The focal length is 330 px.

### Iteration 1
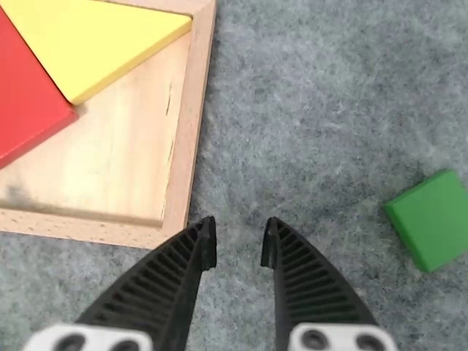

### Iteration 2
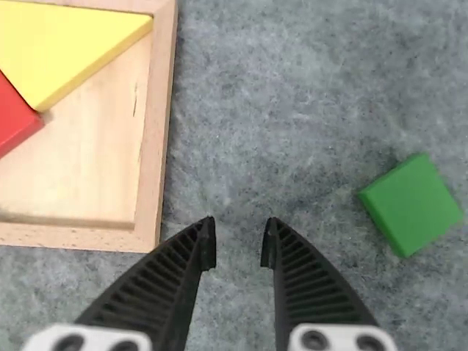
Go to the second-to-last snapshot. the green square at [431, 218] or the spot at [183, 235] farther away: green square at [431, 218]
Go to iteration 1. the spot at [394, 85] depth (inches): 7

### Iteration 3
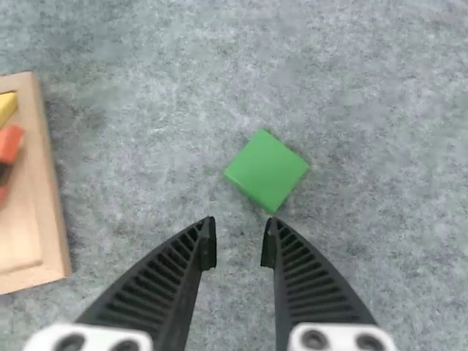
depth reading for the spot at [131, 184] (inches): 8
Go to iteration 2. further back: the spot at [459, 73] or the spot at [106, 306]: spot at [459, 73]

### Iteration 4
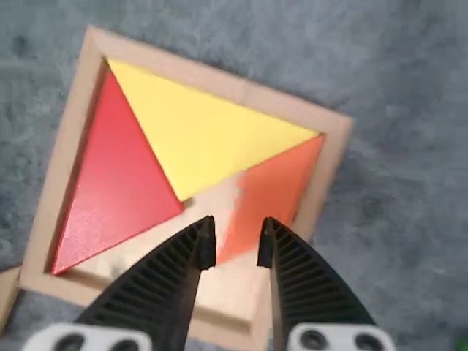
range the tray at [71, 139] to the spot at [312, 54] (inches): 5
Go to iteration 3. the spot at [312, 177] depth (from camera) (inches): 8
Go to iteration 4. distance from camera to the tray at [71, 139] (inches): 6
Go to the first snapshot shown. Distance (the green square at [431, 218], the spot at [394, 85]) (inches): 3
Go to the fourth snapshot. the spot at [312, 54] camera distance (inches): 6
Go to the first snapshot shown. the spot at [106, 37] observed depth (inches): 6
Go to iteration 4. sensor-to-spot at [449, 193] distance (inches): 7
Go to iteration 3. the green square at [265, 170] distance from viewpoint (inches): 7
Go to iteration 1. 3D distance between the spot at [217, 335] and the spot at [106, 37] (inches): 6
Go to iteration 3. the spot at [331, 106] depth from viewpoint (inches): 8
